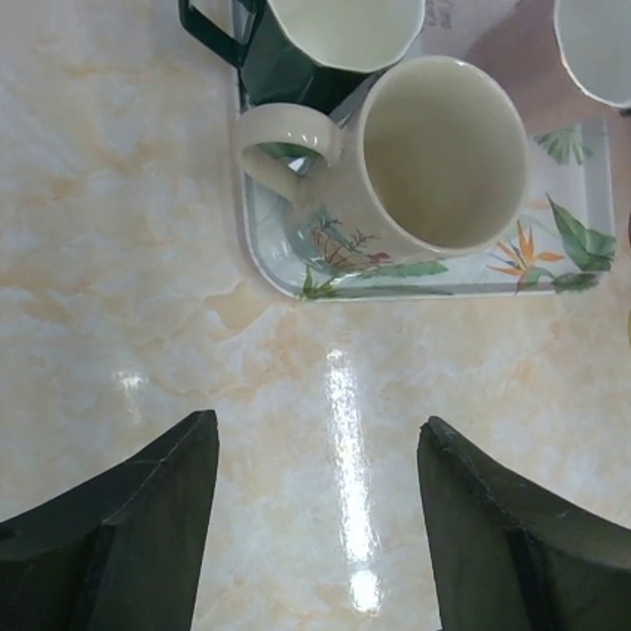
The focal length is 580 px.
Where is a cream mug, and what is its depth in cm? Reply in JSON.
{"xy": [419, 181], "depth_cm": 34.8}
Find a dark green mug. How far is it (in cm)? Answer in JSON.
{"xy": [308, 52], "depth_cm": 27.0}
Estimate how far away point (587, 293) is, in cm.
47.7
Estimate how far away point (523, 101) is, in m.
0.34
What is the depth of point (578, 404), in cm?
46.9
